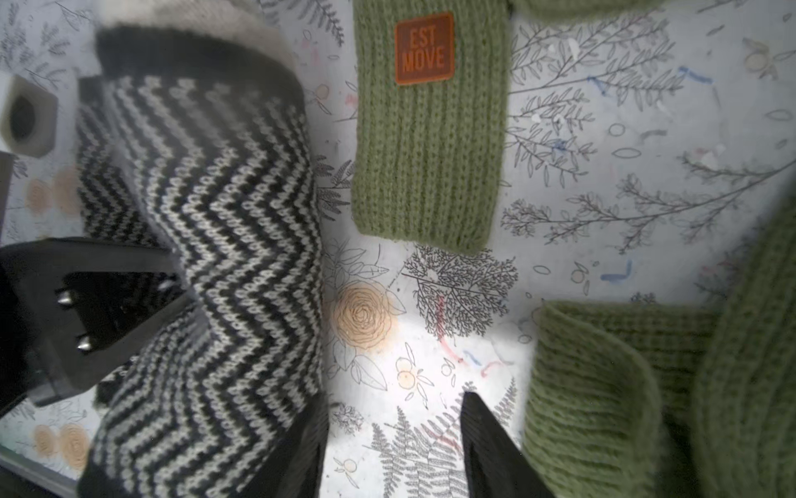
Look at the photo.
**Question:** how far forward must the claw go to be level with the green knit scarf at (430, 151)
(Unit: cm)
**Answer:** 9.7 cm.

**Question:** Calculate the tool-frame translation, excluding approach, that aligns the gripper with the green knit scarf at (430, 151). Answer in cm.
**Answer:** 1.9 cm right and 6.4 cm up.

